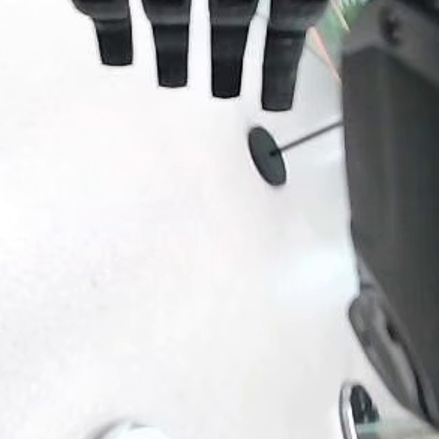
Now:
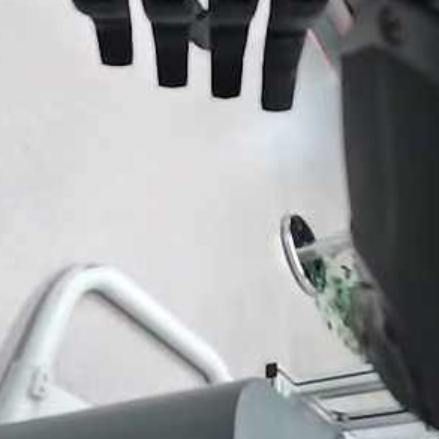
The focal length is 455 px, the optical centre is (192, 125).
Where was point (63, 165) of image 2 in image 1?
[126, 306]
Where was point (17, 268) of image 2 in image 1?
[66, 418]
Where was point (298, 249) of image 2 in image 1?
[358, 427]
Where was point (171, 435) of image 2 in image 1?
out of view
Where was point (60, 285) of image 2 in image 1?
out of view
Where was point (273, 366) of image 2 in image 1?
out of view
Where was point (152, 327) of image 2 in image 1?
out of view
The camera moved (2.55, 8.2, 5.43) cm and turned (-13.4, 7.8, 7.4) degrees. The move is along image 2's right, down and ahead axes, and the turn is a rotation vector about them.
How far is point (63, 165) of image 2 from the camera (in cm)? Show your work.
In image 1: (126, 306)
Lens distortion: small
Without the rotation = (126, 306) rotated by (13.4, -7.8, -7.4) degrees = (84, 205)
Shift in y = 205 - 165 = 40 px
Pixels from centre = 205 - 125 = 80 px
Depth = (focal length * move down - pixels from centre * move ahead) / shift = (455 * 8.2 - 80 * 5.43) / 40 = (3731 - 434.4) / 40 = 3296.6 / 40 = 82.4 cm
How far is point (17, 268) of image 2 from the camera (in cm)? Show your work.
In image 1: (66, 418)
Lens distortion: small
Without the rotation = (66, 418) rotated by (13.4, -7.8, -7.4) degrees = (45, 309)
Shift in y = 309 - 268 = 41 px
Pixels from centre = 309 - 125 = 184 px
Depth = (focal length * move down - pixels from centre * move ahead) / shift = (455 * 8.2 - 184 * 5.43) / 41 = (3731 - 999.12) / 41 = 2731.88 / 41 = 66.6 cm
